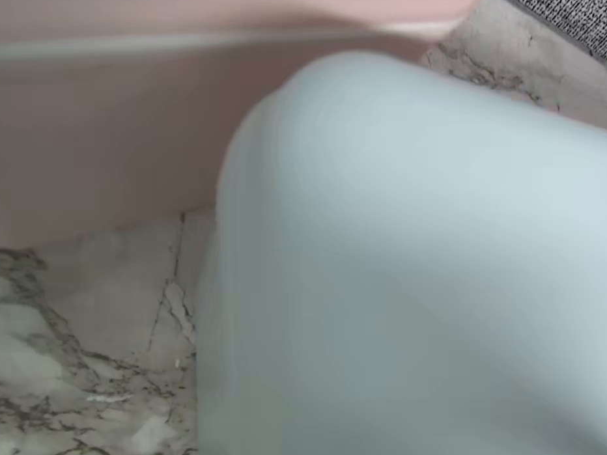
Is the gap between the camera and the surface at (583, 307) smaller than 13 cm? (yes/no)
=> yes
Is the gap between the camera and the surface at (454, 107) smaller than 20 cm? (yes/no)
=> yes
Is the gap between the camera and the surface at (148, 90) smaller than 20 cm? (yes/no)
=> yes
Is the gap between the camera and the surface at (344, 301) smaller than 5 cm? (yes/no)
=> no
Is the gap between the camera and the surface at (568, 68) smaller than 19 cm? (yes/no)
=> no
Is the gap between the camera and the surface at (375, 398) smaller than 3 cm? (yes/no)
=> no
